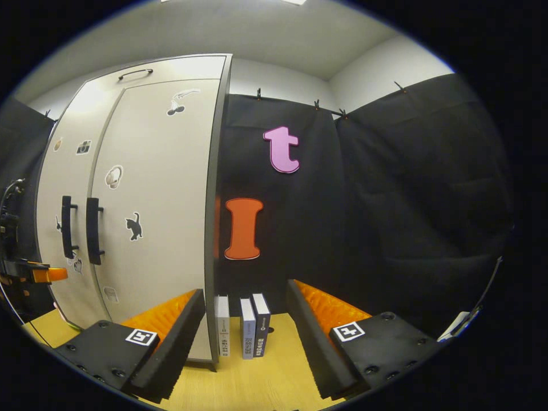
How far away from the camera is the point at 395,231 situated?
701 millimetres

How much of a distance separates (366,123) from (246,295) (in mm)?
1223

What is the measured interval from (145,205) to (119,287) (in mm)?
207

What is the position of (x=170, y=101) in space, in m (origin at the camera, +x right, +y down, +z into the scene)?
(-0.214, -0.269, 0.294)

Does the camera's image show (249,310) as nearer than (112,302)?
No

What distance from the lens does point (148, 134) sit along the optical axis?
0.273 m

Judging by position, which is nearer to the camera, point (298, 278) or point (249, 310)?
point (249, 310)

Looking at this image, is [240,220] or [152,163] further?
[240,220]

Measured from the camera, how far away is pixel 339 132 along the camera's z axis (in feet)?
3.351

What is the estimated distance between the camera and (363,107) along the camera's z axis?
32.77 inches

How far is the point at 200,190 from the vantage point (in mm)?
302

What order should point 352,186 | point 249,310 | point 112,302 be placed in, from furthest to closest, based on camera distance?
point 352,186 > point 249,310 > point 112,302

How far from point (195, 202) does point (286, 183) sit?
64.7cm

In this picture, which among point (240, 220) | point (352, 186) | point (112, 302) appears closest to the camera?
point (112, 302)

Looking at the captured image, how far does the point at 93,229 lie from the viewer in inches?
7.51

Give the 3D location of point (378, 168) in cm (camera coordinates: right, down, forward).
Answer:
(53.6, -20.7, 79.6)

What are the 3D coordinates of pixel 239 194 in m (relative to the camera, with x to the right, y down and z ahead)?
(-0.157, -0.058, 0.823)

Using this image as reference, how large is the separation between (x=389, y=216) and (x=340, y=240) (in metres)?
0.323

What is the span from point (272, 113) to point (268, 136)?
0.206 metres

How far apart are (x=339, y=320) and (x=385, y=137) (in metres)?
0.962

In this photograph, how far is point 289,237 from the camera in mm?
882

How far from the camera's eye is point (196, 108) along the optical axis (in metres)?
0.309

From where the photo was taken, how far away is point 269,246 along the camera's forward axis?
0.851 m
